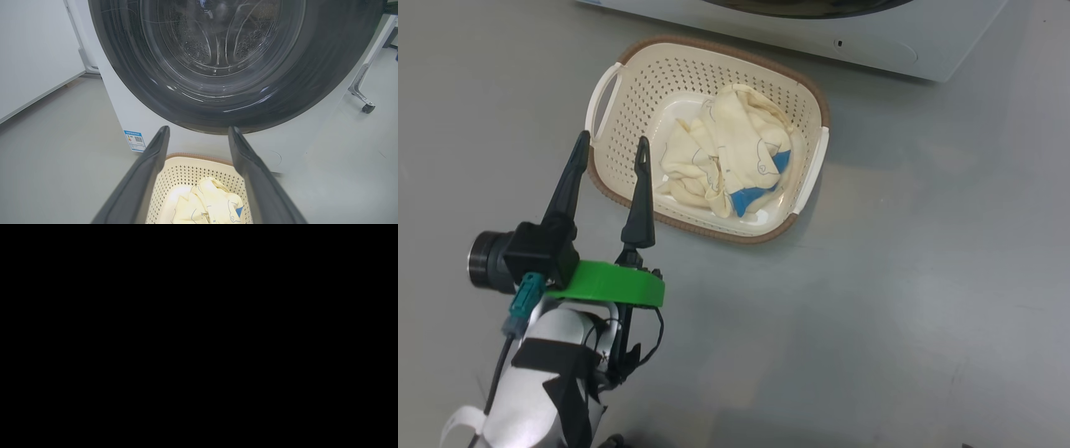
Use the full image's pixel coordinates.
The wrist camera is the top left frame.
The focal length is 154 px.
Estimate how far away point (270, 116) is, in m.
0.334
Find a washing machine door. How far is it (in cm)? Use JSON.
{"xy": [124, 78], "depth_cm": 35.3}
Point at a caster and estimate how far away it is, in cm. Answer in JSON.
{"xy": [368, 108], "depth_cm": 82.0}
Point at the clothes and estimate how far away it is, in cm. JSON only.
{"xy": [204, 202], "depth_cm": 36.6}
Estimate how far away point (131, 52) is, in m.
0.330
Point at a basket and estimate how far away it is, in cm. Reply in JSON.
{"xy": [199, 156], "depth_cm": 43.3}
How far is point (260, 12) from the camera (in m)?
0.292
